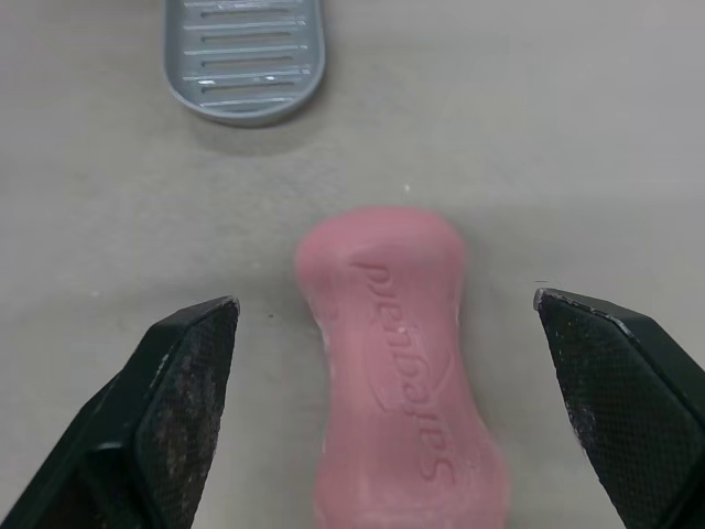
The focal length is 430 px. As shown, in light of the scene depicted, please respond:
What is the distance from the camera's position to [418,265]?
0.114m

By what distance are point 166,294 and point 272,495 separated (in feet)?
0.204

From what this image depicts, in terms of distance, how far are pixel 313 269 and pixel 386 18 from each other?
0.360ft

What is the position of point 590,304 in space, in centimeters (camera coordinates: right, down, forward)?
(4.4, 0.7, 8.1)

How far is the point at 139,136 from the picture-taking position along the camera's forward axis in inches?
5.55

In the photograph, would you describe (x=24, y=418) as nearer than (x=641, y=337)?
No

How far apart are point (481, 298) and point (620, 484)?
60 mm

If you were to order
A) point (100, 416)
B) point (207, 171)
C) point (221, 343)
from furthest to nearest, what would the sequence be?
point (207, 171) → point (221, 343) → point (100, 416)

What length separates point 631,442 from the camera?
0.223 ft

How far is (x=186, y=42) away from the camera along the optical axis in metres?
0.153

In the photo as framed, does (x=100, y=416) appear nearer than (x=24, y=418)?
Yes

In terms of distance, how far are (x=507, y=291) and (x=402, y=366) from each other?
44 mm

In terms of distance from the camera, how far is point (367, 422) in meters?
0.096

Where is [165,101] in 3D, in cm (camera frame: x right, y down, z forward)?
(-6.5, -5.6, 14.6)

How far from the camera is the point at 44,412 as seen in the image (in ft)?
0.367

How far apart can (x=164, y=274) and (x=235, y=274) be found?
0.82 inches

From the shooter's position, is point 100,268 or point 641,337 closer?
point 641,337

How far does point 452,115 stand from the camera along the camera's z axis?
0.494ft

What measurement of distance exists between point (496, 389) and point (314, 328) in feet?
0.167

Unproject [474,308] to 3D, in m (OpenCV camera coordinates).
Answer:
(0.034, 0.012, 0.123)

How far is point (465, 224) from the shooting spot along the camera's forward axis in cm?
13.5

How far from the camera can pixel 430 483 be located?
92mm

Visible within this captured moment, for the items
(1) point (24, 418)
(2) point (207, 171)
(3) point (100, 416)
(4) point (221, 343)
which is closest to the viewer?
(3) point (100, 416)
